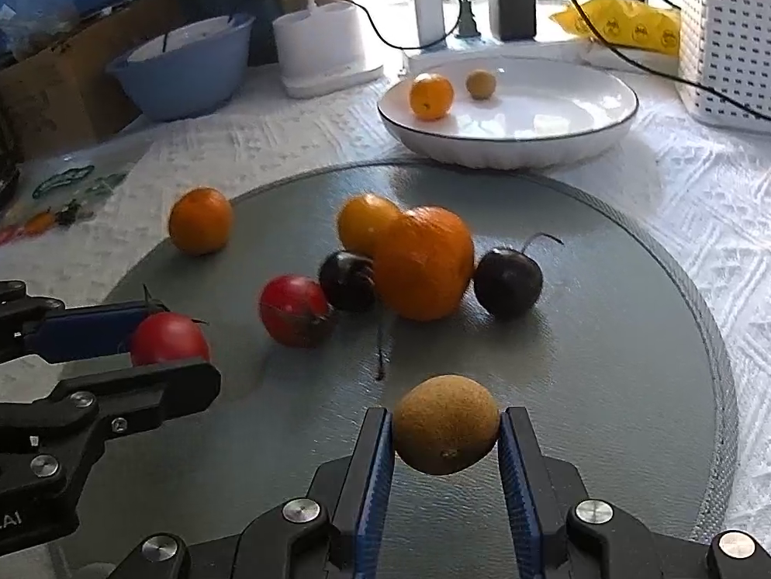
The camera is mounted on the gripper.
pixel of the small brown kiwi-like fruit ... (445, 425)
